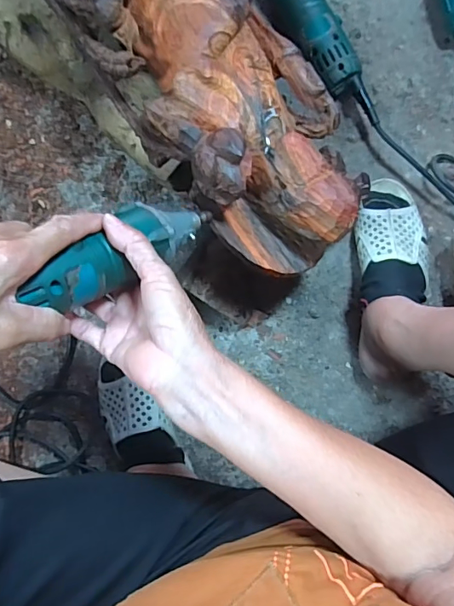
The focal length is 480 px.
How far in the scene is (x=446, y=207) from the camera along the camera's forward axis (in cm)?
57.5

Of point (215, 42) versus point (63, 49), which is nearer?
point (215, 42)

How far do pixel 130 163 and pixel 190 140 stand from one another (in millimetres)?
246

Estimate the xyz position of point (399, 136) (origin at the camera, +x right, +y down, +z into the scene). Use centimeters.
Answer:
(21.7, -20.6, 58.1)

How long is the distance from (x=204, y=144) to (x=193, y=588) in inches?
12.78

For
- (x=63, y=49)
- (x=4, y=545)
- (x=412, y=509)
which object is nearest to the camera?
(x=412, y=509)

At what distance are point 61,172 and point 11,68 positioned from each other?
14.2 cm

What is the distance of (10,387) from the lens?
25.28 inches

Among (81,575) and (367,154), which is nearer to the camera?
(81,575)

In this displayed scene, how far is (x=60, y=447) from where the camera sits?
635mm

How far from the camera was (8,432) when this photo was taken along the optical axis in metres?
0.641

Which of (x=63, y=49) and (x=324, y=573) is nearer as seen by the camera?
(x=324, y=573)

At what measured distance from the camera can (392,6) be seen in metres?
0.578

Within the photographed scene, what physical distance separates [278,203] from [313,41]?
0.779 ft

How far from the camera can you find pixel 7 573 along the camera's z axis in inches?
12.59

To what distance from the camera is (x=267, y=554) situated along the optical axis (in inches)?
12.42

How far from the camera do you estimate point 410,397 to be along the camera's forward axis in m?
0.577

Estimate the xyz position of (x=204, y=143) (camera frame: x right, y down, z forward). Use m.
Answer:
(-0.015, -0.128, 0.398)

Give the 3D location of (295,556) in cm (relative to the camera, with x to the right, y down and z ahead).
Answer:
(4.7, 17.2, 31.1)

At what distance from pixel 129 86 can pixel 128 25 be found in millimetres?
136

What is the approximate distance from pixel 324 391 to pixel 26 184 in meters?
0.457

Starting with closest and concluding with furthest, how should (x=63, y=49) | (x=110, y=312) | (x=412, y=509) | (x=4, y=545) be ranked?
1. (x=412, y=509)
2. (x=4, y=545)
3. (x=110, y=312)
4. (x=63, y=49)

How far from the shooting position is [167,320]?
1.078 feet
